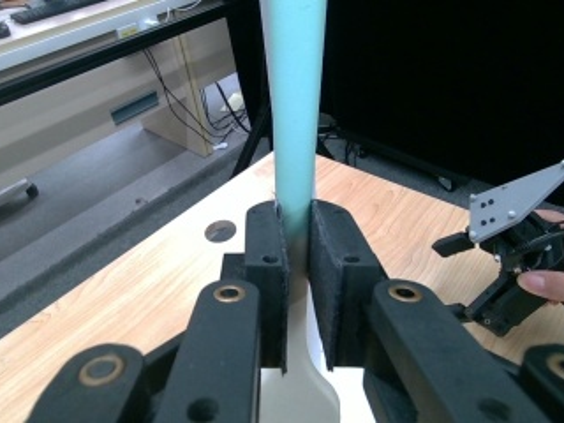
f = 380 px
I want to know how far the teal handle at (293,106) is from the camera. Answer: 84 millimeters
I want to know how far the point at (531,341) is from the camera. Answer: 415 millimeters
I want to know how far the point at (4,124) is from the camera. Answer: 1163 millimeters
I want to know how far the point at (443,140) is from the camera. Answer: 1451 millimeters
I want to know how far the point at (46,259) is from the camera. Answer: 1401 millimeters
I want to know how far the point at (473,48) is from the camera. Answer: 1192 millimeters
